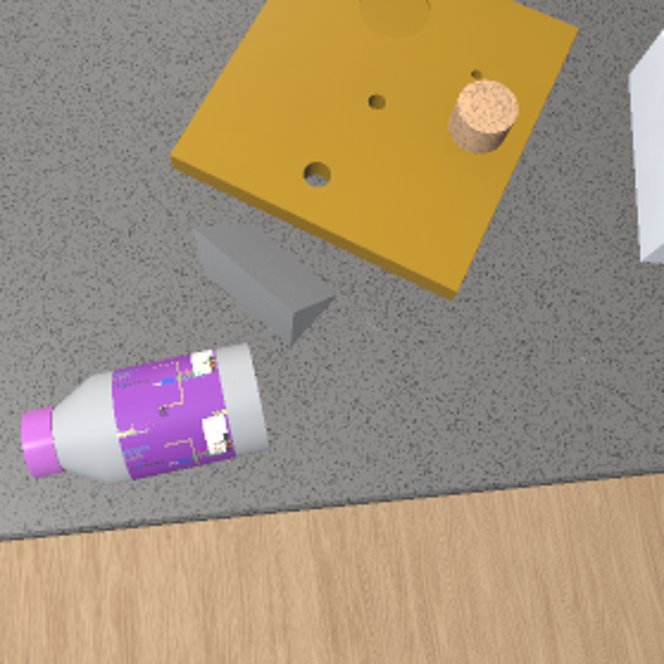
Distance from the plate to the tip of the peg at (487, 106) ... 2.2 centimetres
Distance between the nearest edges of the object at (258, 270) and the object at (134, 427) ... 1.7 centimetres
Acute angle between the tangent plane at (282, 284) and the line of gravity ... 32 deg
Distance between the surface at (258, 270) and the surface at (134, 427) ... 8.7 centimetres
